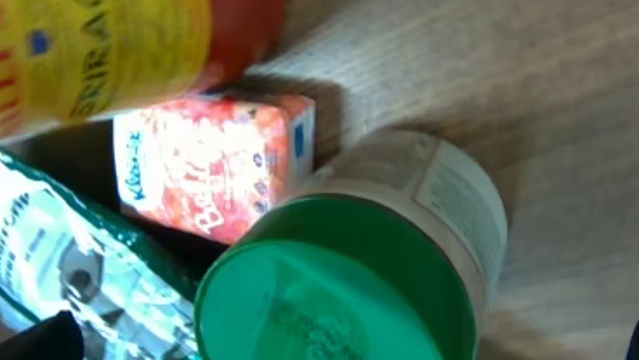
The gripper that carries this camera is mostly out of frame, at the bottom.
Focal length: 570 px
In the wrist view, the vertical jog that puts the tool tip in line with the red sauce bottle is 5 centimetres up.
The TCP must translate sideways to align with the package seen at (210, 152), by 5 centimetres to the left.
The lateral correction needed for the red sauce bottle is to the left.
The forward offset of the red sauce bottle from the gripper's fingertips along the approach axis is 3 centimetres.
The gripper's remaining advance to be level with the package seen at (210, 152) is 10 centimetres.
